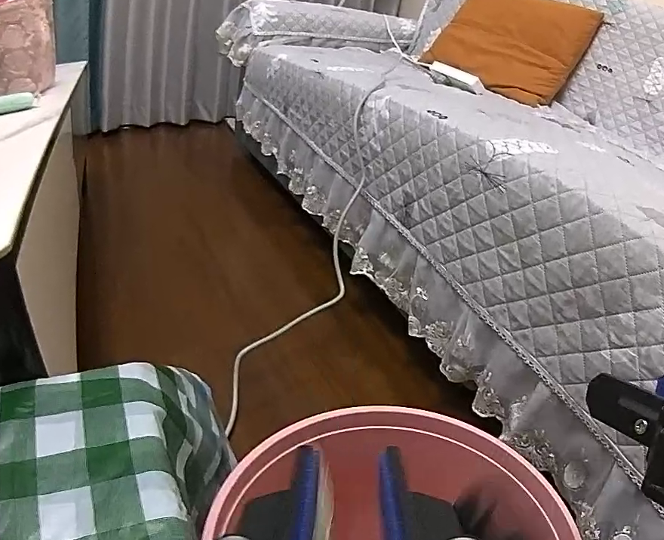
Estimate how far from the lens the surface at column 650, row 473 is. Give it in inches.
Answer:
Approx. 3.7 in
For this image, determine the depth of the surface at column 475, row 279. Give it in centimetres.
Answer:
Approx. 62.0 cm
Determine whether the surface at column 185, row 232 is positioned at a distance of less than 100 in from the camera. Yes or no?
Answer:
Yes
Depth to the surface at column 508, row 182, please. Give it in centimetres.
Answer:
Approx. 55.1 cm
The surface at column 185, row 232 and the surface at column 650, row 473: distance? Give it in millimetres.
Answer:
Approx. 1153 mm
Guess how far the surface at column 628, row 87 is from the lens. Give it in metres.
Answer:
Approx. 0.961 m
